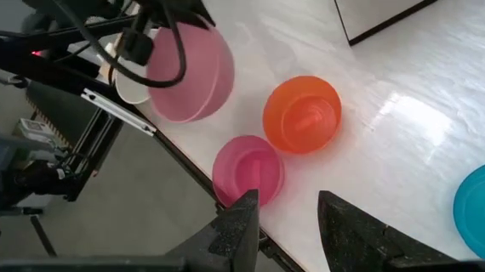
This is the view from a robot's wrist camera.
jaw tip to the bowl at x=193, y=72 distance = 36 centimetres
